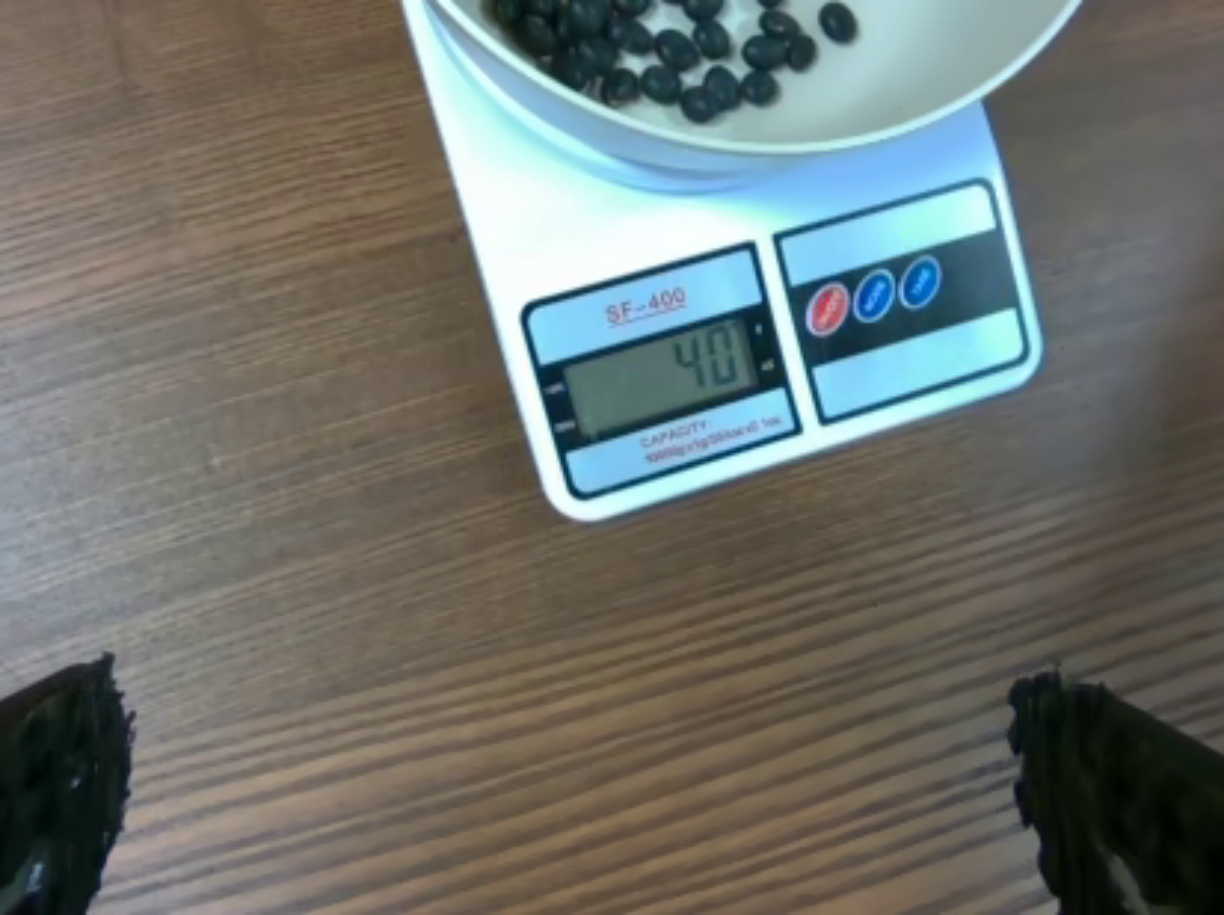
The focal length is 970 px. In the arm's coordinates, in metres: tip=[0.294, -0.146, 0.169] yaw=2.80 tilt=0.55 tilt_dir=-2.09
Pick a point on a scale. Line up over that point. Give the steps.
Scale: pixel (772, 356)
Where the gripper would land: (524, 555)
Error right in the picture ~ 0.067 m
Error up in the picture ~ 0.056 m
Picture right, in the arm's axes = (cos(yaw), sin(yaw)) = (cos(2.80), sin(2.80)) = (-0.942, 0.335)
Picture up, in the arm's axes = (-sin(yaw), cos(yaw)) = (-0.335, -0.942)
Move = error right * picture right + error up * picture up = 0.067 * (-0.942, 0.335) + 0.056 * (-0.335, -0.942) = (-0.082, -0.030) m
New position = tip + move = (0.294, -0.146) + (-0.082, -0.030) = (0.212, -0.176) m
Length of the move = sqrt((-0.082)**2 + (-0.030)**2) = 0.087 m
Already lined up (within 0.02 m)? 0.087 >= 0.02, so no
